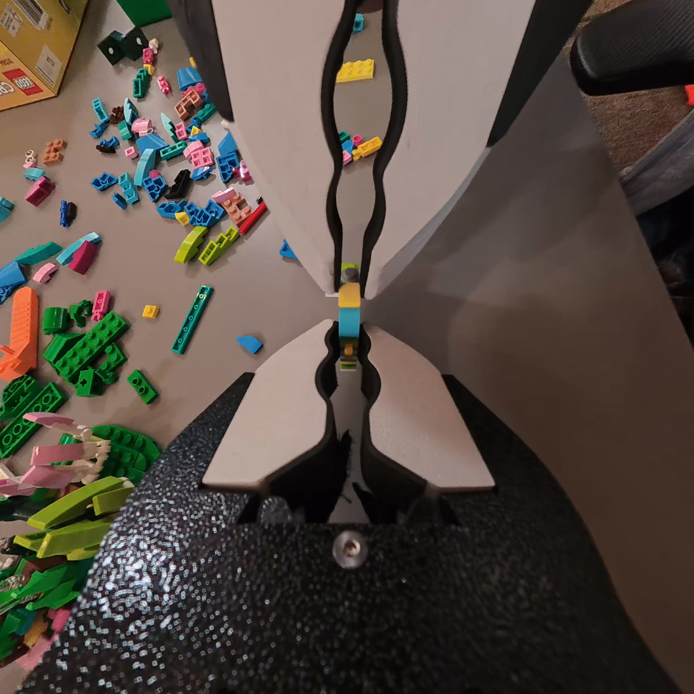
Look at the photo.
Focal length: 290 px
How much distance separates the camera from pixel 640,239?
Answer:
0.160 meters.
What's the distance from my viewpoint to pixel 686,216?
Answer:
0.232 meters.
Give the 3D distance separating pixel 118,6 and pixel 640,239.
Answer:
0.561 meters.
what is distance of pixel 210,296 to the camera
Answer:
0.195 meters.
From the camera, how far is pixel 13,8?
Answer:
0.264 meters.
